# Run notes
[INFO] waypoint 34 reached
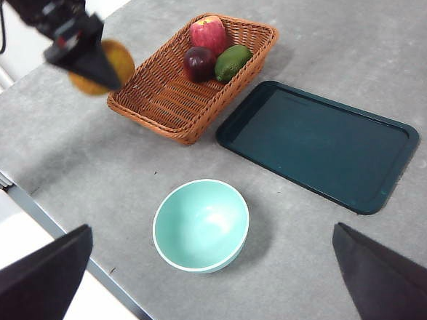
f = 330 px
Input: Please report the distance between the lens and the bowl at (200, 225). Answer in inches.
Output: 17.5 inches.
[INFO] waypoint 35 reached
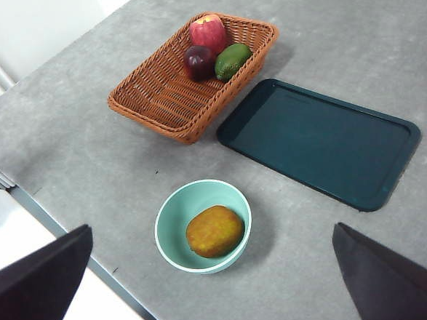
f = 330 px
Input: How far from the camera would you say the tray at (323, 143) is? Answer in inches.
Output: 19.2 inches.
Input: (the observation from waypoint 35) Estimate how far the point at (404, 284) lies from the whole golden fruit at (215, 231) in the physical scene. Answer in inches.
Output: 12.6 inches.
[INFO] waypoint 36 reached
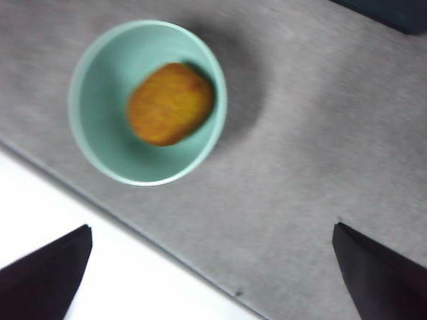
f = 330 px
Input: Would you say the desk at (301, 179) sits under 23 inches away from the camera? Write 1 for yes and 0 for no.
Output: 1
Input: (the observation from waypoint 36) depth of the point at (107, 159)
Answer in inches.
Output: 10.0 inches.
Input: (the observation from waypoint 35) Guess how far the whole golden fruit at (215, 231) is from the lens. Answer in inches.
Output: 15.6 inches.
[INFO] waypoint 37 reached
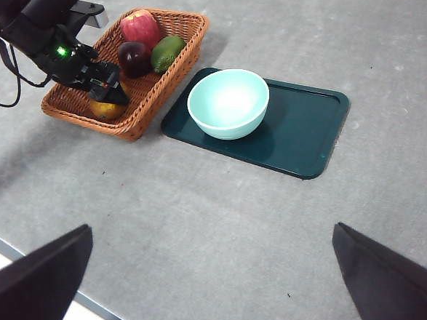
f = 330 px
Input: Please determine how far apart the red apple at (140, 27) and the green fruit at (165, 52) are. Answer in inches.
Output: 3.3 inches.
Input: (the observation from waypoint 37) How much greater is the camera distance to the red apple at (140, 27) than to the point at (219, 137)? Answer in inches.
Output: 4.8 inches.
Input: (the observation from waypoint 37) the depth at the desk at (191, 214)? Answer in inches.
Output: 17.3 inches.
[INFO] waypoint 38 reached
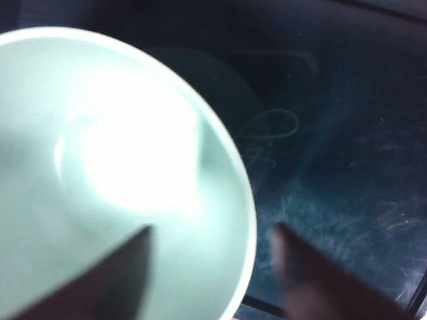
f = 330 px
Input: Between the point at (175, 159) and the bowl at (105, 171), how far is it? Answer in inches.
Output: 1.4 inches.
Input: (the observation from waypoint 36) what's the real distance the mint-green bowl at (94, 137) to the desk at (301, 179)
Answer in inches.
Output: 6.7 inches.
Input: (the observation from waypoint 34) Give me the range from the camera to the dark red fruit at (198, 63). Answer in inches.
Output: 22.4 inches.
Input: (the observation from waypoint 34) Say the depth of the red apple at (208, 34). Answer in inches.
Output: 23.5 inches.
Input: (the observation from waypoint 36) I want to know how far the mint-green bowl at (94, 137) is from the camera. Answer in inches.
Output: 10.2 inches.
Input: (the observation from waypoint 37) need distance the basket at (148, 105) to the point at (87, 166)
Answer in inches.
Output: 5.5 inches.
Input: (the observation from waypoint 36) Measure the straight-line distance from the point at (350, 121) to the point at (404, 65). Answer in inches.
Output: 2.2 inches.
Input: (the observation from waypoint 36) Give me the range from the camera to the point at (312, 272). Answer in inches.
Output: 10.8 inches.
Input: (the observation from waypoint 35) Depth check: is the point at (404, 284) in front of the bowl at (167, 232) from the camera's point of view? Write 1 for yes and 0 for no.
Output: 1
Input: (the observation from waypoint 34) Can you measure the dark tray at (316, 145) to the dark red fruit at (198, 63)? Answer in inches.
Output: 9.7 inches.
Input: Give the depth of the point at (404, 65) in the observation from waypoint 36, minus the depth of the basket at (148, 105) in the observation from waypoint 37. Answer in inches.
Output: -9.8 inches.
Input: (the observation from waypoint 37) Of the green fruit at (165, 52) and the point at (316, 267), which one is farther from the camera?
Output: The green fruit at (165, 52).
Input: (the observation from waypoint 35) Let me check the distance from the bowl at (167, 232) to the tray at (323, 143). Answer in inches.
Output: 10.2 inches.
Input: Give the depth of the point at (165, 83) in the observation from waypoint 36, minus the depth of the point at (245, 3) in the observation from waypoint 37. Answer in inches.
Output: -17.9 inches.
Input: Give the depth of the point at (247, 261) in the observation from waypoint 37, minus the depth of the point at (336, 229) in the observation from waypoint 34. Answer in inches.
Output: 10.7 inches.
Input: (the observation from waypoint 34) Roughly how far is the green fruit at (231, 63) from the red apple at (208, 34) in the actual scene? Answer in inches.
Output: 3.4 inches.
